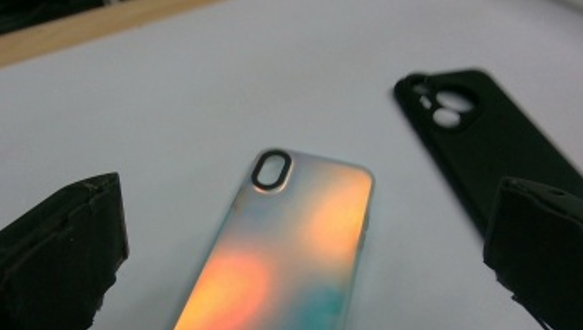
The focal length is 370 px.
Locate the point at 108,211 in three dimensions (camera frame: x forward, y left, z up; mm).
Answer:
(76, 40, -10)

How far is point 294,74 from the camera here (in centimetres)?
29.3

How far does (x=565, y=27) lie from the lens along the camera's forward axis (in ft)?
1.15

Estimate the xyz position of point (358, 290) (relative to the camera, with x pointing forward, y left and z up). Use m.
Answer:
(0.184, -0.033, -0.063)

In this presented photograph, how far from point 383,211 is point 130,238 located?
0.14 m

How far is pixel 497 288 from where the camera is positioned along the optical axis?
18.7 cm

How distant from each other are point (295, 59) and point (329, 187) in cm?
13.4

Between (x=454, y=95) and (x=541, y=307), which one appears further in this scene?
(x=454, y=95)

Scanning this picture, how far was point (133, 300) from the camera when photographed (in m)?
0.17

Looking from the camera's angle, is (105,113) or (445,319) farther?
(105,113)

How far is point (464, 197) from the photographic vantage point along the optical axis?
216 millimetres

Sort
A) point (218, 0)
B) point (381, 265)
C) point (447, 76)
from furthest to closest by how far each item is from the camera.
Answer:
1. point (218, 0)
2. point (447, 76)
3. point (381, 265)

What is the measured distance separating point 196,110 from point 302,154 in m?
0.09

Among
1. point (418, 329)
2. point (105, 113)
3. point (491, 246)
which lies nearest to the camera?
point (491, 246)

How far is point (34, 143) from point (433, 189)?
10.26 inches

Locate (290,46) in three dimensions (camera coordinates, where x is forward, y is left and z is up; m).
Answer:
(0.319, 0.001, 0.103)

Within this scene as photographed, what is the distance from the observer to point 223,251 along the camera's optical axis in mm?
189

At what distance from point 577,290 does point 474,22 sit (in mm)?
346

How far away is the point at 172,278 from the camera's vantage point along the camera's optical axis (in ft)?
0.59

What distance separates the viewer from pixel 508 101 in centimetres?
26.6

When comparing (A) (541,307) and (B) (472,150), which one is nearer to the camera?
(A) (541,307)

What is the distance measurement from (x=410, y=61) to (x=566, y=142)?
12.5cm

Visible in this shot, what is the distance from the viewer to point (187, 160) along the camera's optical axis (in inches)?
9.13
